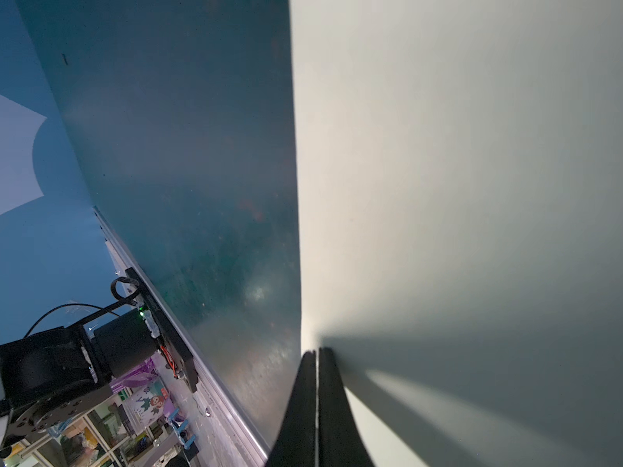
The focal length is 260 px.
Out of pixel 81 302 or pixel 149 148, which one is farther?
pixel 81 302

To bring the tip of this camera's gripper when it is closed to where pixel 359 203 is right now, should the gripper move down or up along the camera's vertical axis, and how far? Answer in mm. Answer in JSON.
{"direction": "up", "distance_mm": 51}

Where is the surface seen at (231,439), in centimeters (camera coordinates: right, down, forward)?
(-8.5, 20.5, 29.4)

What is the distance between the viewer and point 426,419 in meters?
0.074

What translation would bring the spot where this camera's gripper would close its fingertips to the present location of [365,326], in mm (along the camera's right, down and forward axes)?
(17, -20, -20)

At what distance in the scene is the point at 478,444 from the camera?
0.215 ft

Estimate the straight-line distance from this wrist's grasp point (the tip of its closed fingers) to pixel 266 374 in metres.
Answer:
0.069

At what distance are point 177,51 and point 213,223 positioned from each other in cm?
6.7

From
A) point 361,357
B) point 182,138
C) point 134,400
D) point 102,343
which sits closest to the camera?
point 361,357

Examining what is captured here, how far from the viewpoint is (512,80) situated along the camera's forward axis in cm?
3.5

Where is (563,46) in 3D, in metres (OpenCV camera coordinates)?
(0.032, -0.022, 0.032)

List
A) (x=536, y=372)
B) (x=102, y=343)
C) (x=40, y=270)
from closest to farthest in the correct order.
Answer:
(x=536, y=372) < (x=102, y=343) < (x=40, y=270)

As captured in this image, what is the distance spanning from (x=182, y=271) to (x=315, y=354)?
14.9 cm

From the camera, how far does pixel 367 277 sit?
0.227 feet

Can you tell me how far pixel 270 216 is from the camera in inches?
3.58

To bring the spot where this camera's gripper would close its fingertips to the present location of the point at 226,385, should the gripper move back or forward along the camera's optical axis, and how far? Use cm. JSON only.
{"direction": "forward", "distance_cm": 13.8}

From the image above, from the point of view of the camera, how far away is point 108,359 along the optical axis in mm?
309

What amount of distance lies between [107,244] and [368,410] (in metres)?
0.624

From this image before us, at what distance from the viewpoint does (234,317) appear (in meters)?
0.155

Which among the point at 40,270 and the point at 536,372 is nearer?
the point at 536,372

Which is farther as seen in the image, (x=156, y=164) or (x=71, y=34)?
(x=71, y=34)

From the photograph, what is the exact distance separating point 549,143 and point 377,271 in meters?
0.040

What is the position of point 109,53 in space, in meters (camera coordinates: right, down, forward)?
(-0.114, -0.095, 0.141)

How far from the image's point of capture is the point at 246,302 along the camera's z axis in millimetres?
136

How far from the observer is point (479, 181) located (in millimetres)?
43

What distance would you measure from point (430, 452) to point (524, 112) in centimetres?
8.5

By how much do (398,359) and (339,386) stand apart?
18mm
